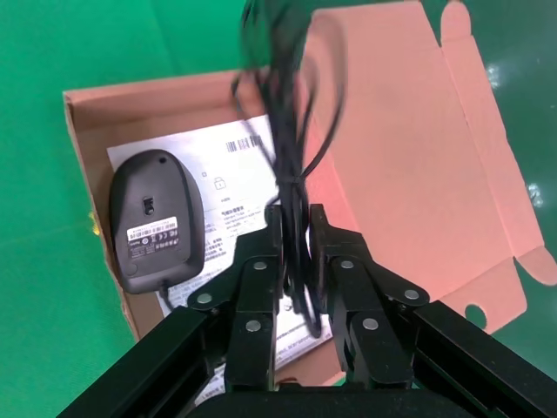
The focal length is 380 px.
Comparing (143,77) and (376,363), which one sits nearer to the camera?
(376,363)

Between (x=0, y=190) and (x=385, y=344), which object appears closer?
(x=385, y=344)

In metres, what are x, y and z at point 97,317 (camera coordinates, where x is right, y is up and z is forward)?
(-0.126, -0.075, 0.260)

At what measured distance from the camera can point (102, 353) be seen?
0.844 ft

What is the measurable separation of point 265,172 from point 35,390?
0.752ft

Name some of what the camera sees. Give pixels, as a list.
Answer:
- salmon-orange box (417,157)
- printed sheet (237,165)
- black mouse (155,219)

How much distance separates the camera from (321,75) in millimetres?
323

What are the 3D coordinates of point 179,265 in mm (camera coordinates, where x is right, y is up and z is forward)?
(-68, -39, 260)

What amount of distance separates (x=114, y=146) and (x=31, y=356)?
0.15m

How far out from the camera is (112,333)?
0.26 m

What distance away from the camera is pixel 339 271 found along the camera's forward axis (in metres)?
0.11

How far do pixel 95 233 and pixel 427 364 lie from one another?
0.802ft

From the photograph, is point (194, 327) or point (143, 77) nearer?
point (194, 327)

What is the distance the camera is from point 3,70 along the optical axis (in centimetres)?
26.1

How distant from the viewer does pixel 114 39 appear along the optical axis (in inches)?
11.90

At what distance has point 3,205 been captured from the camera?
0.807 feet

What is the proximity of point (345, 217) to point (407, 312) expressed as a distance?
0.21m

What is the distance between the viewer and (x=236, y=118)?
0.33 meters
